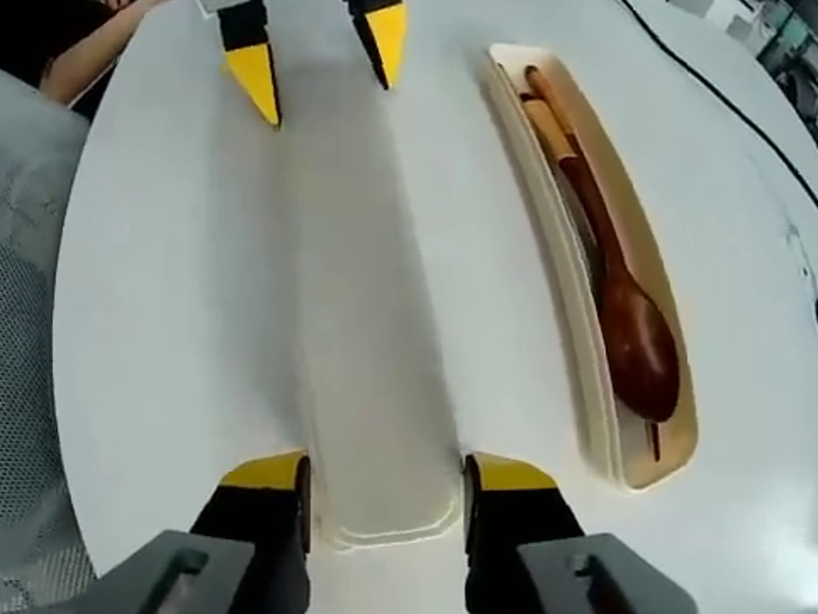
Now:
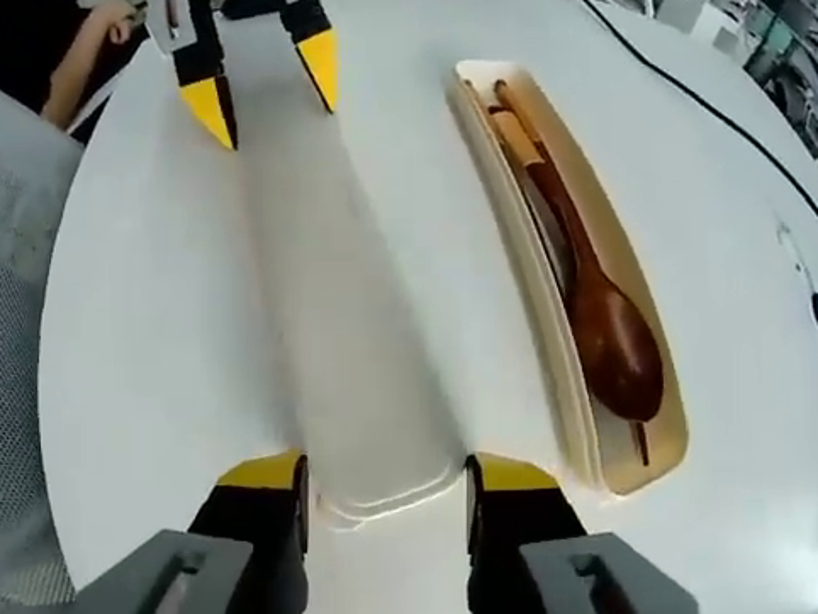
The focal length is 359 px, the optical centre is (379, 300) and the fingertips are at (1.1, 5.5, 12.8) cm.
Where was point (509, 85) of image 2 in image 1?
[542, 72]
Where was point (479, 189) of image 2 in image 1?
[512, 181]
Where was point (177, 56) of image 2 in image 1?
[223, 17]
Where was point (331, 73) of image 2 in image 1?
[395, 50]
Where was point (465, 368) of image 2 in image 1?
[491, 367]
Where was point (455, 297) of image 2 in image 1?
[487, 290]
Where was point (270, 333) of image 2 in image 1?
[293, 326]
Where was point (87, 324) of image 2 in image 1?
[101, 307]
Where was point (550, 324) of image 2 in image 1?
[579, 320]
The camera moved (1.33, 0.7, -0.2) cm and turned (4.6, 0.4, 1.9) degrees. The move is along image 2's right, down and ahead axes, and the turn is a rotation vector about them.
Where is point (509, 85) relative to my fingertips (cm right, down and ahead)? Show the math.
Match in image 1: (542, 72)
Lens distortion: too large to triangulate
Estimated depth ≈ 19.2 cm
Right of the camera ≈ 8.5 cm
Down from the camera ≈ -14.0 cm
Offset = (right, down, depth) − fingertips = (8.5, -14.0, 19.2) − (1.1, 5.5, 12.8) = (7.4, -19.5, 6.4) cm
Between the fingers? no
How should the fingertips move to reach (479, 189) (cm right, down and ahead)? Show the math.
Match in image 1: (512, 181)
Lens distortion: too large to triangulate
Estimated depth ≈ 17.4 cm
Right of the camera ≈ 5.2 cm
Down from the camera ≈ -5.8 cm
Offset = (right, down, depth) − fingertips = (5.2, -5.8, 17.4) − (1.1, 5.5, 12.8) = (4.1, -11.3, 4.6) cm
Between the fingers? no
